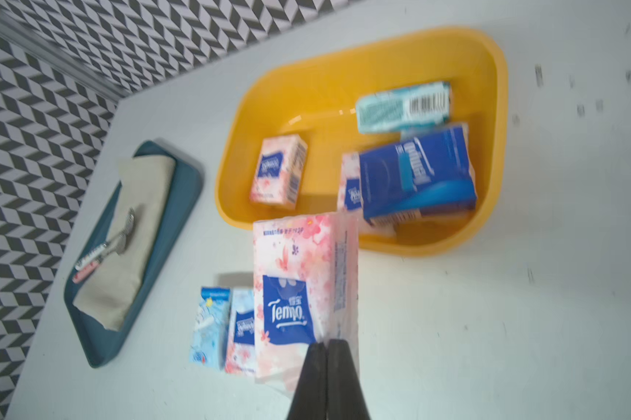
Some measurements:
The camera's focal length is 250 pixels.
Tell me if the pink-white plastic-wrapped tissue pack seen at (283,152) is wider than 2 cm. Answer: yep
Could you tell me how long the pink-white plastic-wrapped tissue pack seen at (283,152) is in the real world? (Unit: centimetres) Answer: 7.3 cm
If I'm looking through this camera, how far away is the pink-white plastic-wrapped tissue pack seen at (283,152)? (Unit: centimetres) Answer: 26.2 cm
